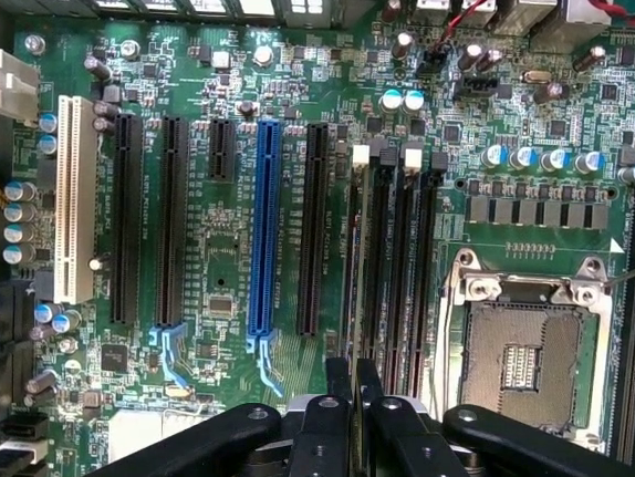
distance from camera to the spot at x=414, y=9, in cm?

Approximately 17.9 centimeters

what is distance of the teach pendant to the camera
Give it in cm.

This image doesn't seem to have a teach pendant in it.

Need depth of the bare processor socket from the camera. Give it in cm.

Approximately 19.1 centimeters

